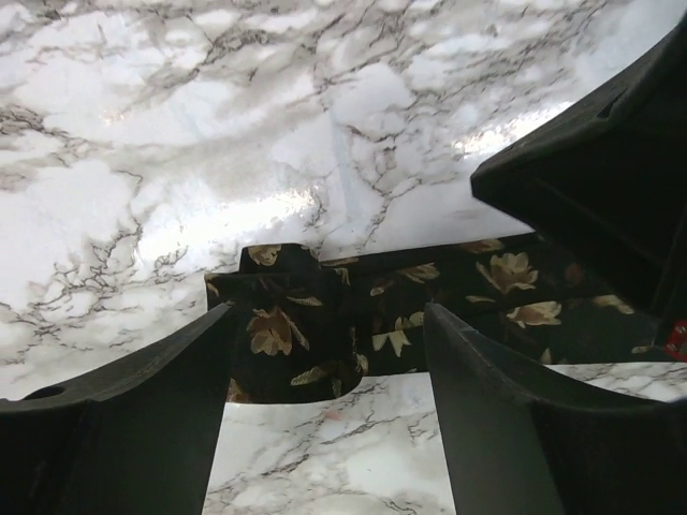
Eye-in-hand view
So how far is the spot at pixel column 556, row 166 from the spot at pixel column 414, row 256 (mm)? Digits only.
109
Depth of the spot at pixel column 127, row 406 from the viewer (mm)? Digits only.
77
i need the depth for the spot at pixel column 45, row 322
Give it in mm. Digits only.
238
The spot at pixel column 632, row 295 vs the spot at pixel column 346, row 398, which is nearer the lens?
spot at pixel column 632, row 295
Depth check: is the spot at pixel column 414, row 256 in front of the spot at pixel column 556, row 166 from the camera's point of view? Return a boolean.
false
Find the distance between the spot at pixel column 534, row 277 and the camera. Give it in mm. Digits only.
224
